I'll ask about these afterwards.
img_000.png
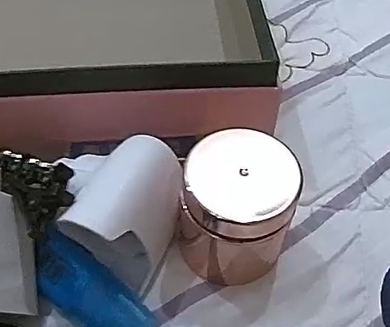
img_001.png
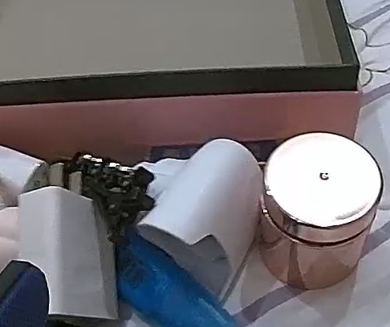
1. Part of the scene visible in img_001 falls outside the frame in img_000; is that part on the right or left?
left
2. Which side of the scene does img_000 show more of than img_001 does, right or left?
right
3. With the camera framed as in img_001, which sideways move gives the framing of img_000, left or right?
right
